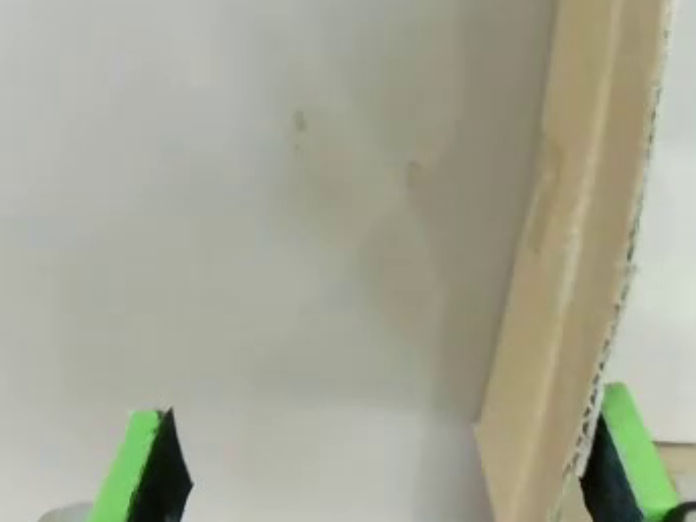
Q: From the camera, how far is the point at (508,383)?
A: That's 32.7 cm.
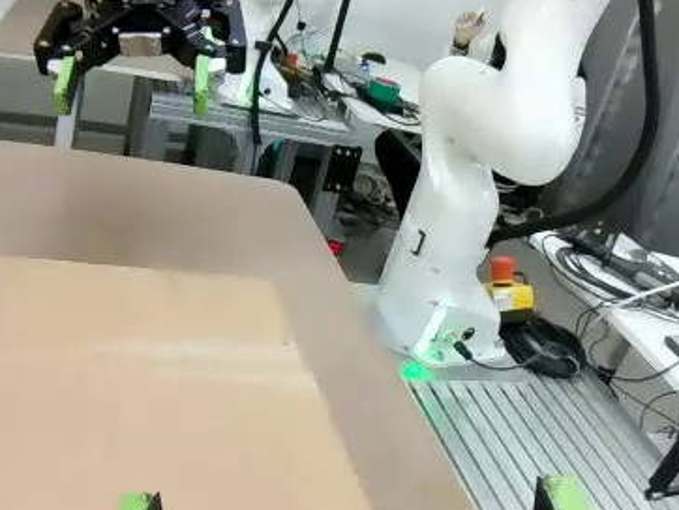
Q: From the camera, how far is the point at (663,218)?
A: That's 300.5 cm.
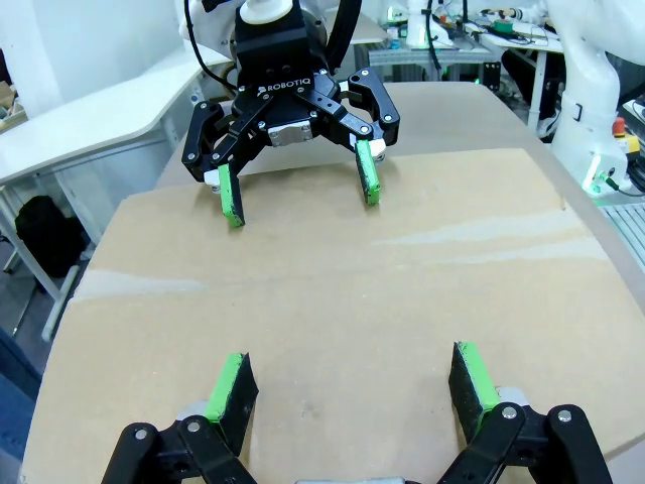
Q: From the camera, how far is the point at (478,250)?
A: That's 19.1 cm.
